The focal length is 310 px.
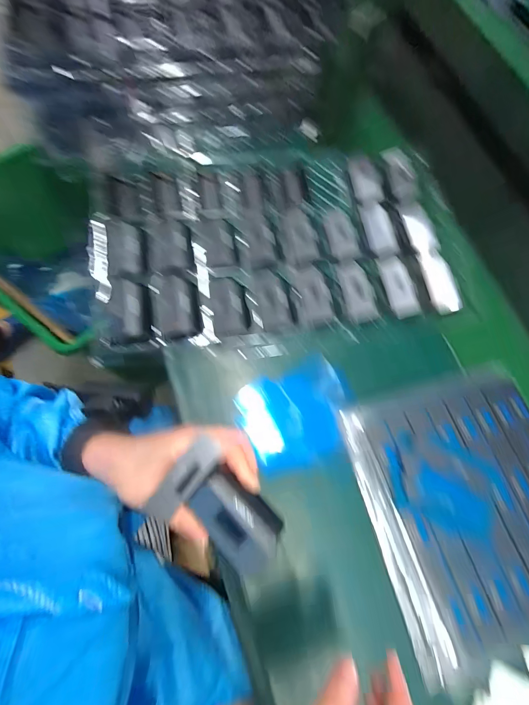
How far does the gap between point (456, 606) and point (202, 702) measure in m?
0.348

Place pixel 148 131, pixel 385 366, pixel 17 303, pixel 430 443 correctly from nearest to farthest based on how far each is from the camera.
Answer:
pixel 430 443 → pixel 385 366 → pixel 148 131 → pixel 17 303

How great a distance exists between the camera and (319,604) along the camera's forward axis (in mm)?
348

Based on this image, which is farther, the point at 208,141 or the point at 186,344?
the point at 208,141

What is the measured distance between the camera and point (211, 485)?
0.789ft

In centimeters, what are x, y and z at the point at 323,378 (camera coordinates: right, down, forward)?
(7.1, 3.2, 37.5)

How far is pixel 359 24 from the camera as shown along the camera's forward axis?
355 millimetres

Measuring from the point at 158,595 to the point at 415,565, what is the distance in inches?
11.86

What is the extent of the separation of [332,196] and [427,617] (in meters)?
0.530

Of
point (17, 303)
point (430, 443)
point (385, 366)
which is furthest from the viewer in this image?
point (17, 303)

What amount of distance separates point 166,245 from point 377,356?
30.5cm

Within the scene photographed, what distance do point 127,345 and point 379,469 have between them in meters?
0.309

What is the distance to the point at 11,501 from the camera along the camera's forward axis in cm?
20.3

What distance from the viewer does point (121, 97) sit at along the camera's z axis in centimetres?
40.7

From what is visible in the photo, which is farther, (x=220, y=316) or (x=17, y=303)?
(x=17, y=303)

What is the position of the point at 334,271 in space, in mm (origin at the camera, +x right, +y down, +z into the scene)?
(95, -109, 417)

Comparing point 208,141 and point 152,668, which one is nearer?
point 152,668

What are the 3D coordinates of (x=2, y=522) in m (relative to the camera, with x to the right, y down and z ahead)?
(-0.161, 0.105, 0.191)

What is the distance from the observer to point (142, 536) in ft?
1.302

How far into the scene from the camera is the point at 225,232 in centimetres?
41.9

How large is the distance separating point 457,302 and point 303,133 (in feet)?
1.183

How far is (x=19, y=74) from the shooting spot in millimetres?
360

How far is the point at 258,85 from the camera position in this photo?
1.403ft
